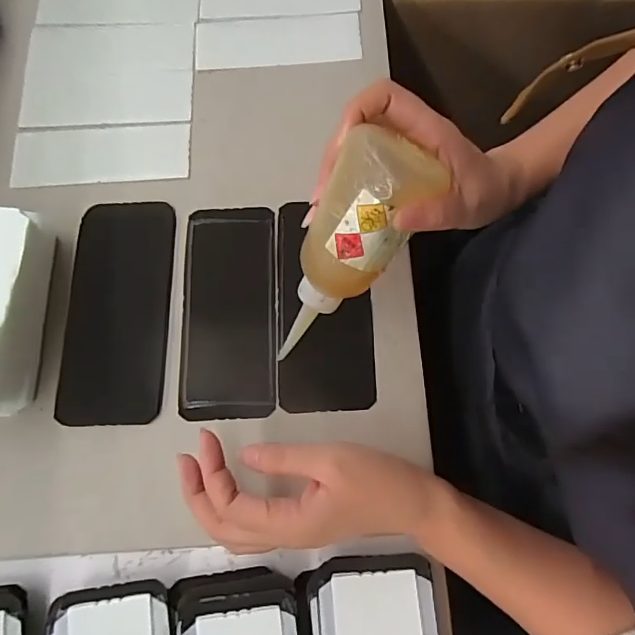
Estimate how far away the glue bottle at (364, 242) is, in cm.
31.6
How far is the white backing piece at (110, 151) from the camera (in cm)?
42.0
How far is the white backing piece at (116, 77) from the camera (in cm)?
44.0
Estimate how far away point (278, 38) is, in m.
0.450
